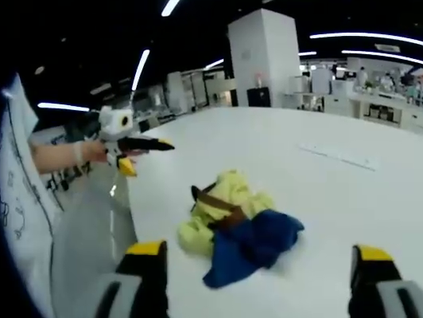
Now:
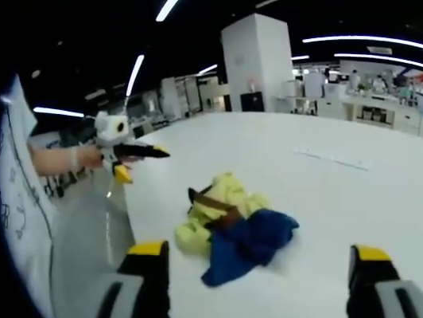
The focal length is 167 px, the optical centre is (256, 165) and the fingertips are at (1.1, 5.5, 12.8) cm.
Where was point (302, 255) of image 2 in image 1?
[306, 257]
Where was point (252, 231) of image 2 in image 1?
[256, 232]
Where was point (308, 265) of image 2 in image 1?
[312, 267]
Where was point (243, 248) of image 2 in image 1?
[247, 249]
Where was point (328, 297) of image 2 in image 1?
[331, 300]
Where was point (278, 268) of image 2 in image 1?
[281, 271]
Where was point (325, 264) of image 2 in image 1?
[329, 267]
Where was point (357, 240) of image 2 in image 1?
[360, 240]
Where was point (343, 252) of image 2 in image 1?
[345, 253]
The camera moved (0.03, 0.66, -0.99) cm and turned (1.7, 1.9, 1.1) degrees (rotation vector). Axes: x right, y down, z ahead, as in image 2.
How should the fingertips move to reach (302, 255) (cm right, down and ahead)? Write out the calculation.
Match in image 1: (306, 257)
Lens distortion: too large to triangulate
Estimated depth: about 23.2 cm
Right of the camera: about 7.3 cm
Down from the camera: about 14.2 cm
Offset = (right, down, depth) - fingertips = (7.3, 14.2, 23.2) - (1.1, 5.5, 12.8) = (6.2, 8.7, 10.4) cm
Between the fingers? no
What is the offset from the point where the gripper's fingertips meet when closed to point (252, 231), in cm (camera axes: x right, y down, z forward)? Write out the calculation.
Match in image 1: (256, 232)
Lens distortion: small
With the camera's turn undone = (256, 232) rotated by (-1.7, -1.9, -1.1) degrees = (252, 238)
Shift in y = 238 - 231 = 7 px, too small to triangulate
Estimated depth: about 25.0 cm
Right of the camera: about -0.8 cm
Down from the camera: about 10.3 cm
Offset = (right, down, depth) - fingertips = (-0.8, 10.3, 25.0) - (1.1, 5.5, 12.8) = (-1.9, 4.8, 12.2) cm
Between the fingers? no
